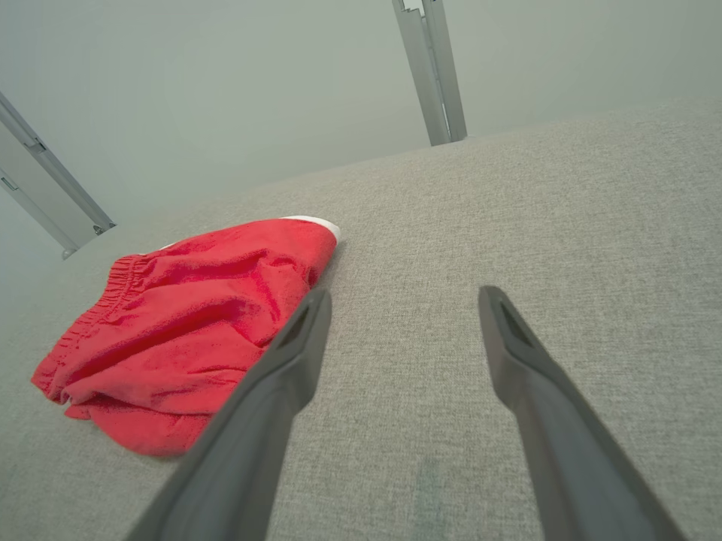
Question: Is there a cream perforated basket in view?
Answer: no

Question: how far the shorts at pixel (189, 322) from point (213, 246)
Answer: 2.8 inches

